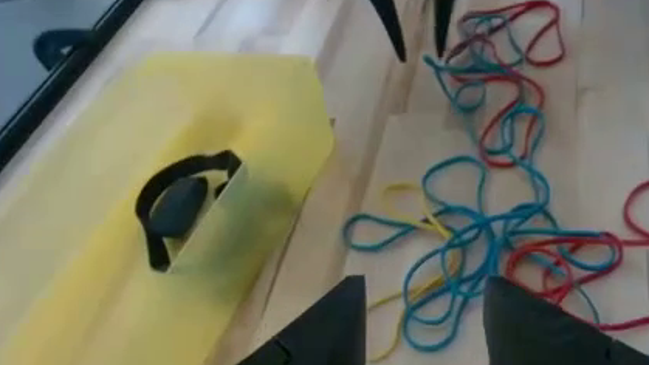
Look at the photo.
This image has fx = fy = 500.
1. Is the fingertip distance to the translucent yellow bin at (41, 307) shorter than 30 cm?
no
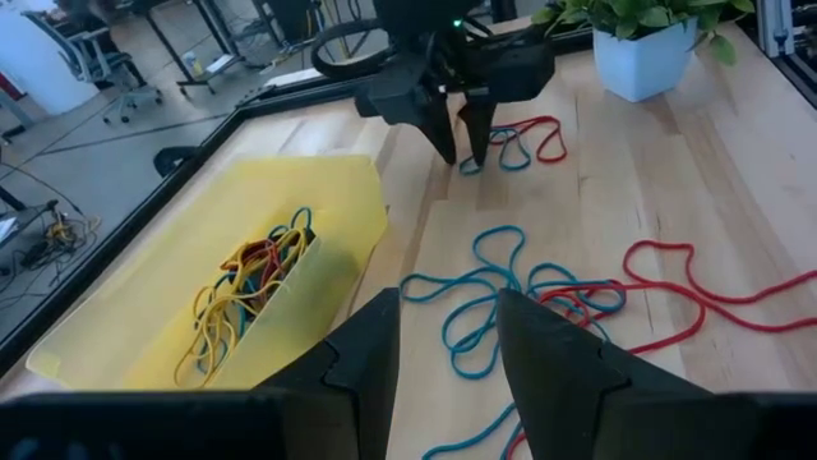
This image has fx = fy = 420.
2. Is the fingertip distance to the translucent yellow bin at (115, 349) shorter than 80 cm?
yes
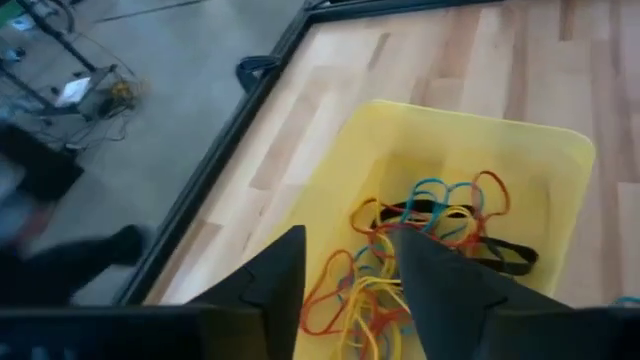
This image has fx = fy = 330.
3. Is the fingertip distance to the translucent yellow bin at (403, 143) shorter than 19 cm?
no
